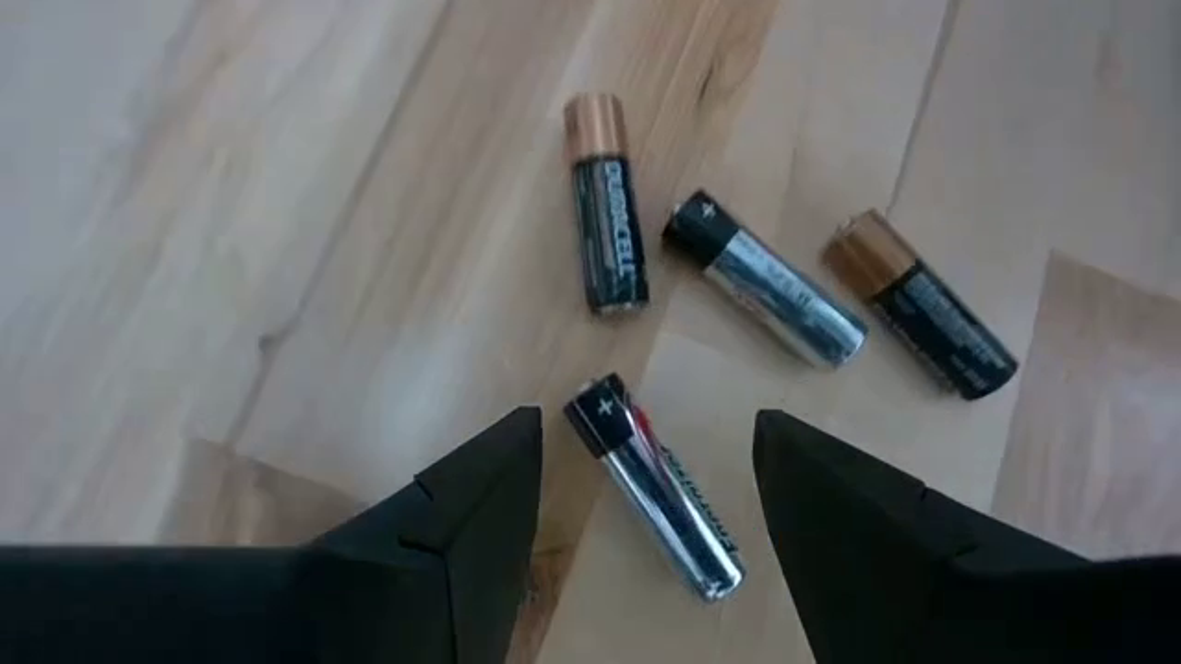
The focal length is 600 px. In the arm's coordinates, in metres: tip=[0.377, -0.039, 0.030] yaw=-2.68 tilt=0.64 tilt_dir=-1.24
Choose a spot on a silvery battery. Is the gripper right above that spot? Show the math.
Silvery battery: pixel (609, 421)
Going straight down, the gripper lands at: (638, 451)
Offset right in the picture ≈ -0.006 m
Offset up in the picture ≈ 0.006 m
Picture right, in the arm's axes = (cos(yaw), sin(yaw)) = (cos(-2.68), sin(-2.68)) = (-0.895, -0.445)
Picture up, in the arm's axes = (-sin(yaw), cos(yaw)) = (0.445, -0.895)
Move = offset right × picture right + offset up × picture up = -0.006 × (-0.895, -0.445) + 0.006 × (0.445, -0.895) = (0.008, -0.003) m
New position = tip + move = (0.377, -0.039) + (0.008, -0.003) = (0.385, -0.042) m
Length of the move = √(0.008² + (-0.003)²) = 0.009 m
Lined up (within 0.02 m)? 0.009 < 0.02, so yes
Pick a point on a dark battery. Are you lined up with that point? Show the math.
Dark battery: pixel (613, 275)
Going straight down, the gripper lands at: (638, 451)
Offset right in the picture ≈ -0.005 m
Offset up in the picture ≈ 0.037 m
Picture right, in the arm's axes = (cos(yaw), sin(yaw)) = (cos(-2.68), sin(-2.68)) = (-0.895, -0.445)
Picture up, in the arm's axes = (-sin(yaw), cos(yaw)) = (0.445, -0.895)
Move = offset right × picture right + offset up × picture up = -0.005 × (-0.895, -0.445) + 0.037 × (0.445, -0.895) = (0.021, -0.031) m
New position = tip + move = (0.377, -0.039) + (0.021, -0.031) = (0.398, -0.070) m
Length of the move = √(0.021² + (-0.031)²) = 0.037 m
Lined up (within 0.02 m)? 0.037 ≥ 0.02, so no
